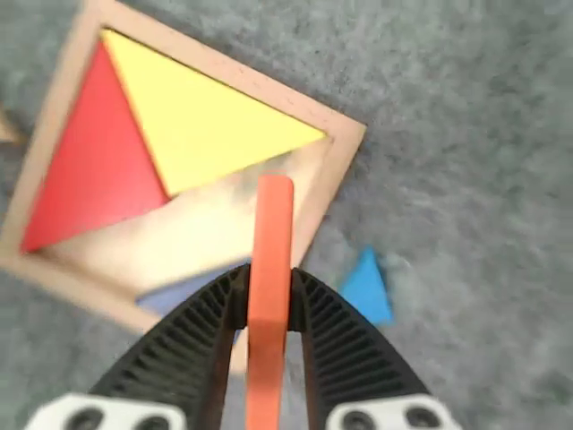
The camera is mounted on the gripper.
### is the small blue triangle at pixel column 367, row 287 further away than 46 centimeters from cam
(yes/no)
No.

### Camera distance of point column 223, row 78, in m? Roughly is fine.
0.17 meters or so.

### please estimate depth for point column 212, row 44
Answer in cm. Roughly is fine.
It's roughly 18 centimeters from the lens.

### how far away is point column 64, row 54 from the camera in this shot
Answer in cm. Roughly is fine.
17 centimeters, roughly.

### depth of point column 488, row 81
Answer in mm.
Somewhere near 176 millimeters.

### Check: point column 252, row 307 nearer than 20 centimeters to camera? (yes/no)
Yes.

